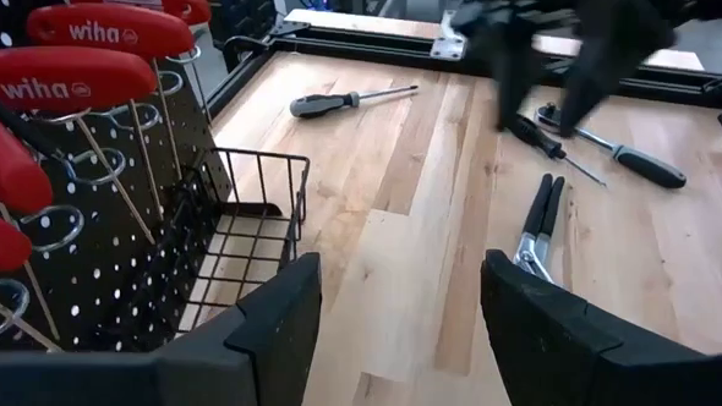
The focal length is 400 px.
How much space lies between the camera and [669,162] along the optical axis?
1.637ft

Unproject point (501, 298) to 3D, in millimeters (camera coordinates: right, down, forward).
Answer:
(32, 22, 89)

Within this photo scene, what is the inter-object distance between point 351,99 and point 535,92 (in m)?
0.289

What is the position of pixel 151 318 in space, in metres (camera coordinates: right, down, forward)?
(-0.164, 0.091, 0.311)

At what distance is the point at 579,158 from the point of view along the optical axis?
50.9cm

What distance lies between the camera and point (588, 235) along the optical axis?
425 millimetres

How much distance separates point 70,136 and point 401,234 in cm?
30.7

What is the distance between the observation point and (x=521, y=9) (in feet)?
0.893

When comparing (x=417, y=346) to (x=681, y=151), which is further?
(x=681, y=151)

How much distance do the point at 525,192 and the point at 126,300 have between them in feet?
1.370

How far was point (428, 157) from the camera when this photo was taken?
0.519 m

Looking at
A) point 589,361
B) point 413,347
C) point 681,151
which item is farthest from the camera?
point 681,151

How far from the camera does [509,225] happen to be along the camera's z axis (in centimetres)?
43.8

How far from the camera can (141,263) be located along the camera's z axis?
0.297 meters

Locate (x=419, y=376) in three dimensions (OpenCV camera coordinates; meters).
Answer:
(0.049, 0.146, 0.333)

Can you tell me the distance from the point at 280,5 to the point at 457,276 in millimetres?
2730

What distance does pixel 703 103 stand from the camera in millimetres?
577

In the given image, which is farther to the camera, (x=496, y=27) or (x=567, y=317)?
(x=496, y=27)

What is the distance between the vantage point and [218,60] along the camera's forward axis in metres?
2.302

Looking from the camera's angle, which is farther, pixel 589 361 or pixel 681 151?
pixel 681 151

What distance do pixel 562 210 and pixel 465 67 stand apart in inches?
12.47

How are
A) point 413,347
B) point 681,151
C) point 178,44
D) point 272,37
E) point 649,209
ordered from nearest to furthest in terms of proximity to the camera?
point 178,44 < point 413,347 < point 649,209 < point 681,151 < point 272,37

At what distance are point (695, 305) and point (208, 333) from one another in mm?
464
